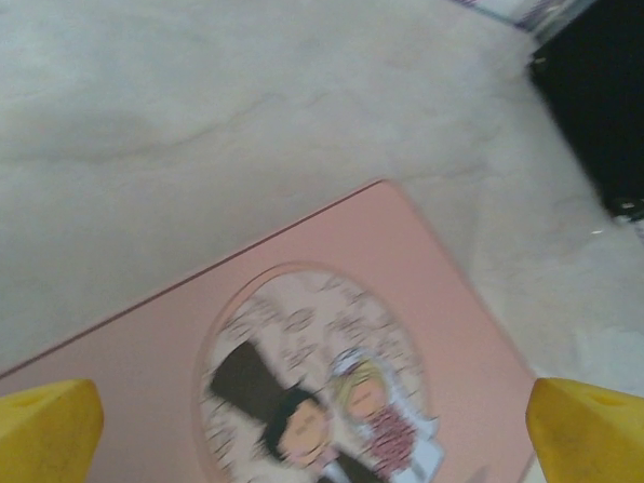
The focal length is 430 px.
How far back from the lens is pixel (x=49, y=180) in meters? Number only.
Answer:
0.245
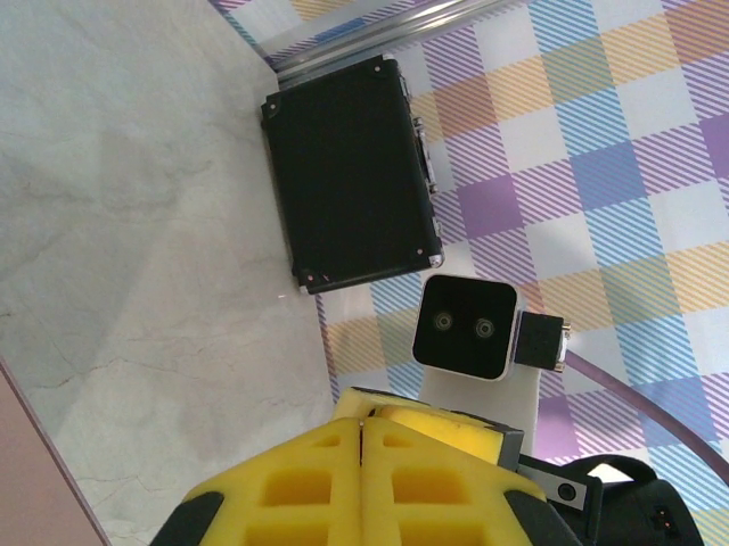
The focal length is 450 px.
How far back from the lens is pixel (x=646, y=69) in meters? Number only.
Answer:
0.661
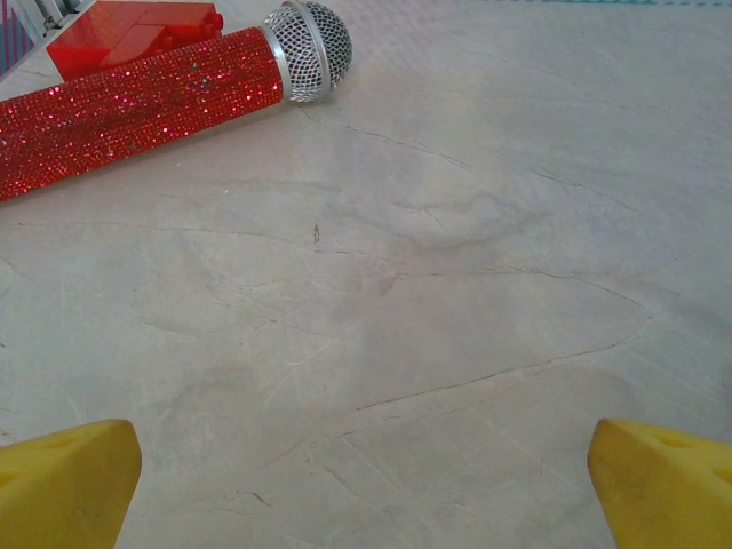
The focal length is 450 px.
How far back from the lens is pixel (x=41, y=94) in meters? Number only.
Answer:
0.200
